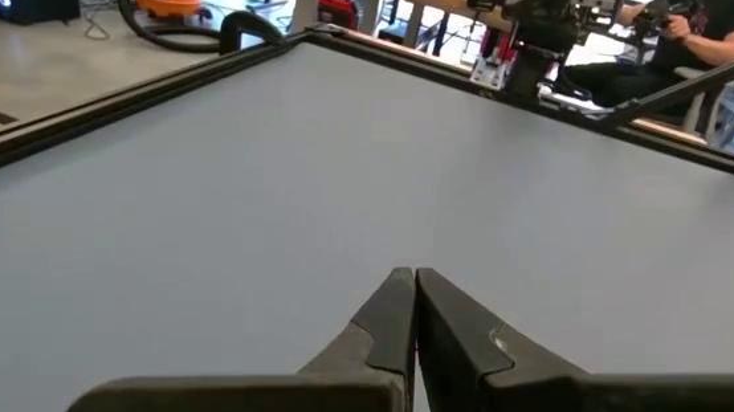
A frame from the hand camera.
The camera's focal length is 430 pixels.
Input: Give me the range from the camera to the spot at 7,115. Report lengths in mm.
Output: 1677
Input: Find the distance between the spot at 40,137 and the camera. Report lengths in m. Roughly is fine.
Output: 0.35
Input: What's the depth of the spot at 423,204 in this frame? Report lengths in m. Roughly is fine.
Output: 0.40
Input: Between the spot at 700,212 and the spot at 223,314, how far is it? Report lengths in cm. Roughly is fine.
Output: 56
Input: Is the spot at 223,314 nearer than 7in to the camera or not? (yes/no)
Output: No.
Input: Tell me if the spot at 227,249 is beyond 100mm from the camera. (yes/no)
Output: Yes.
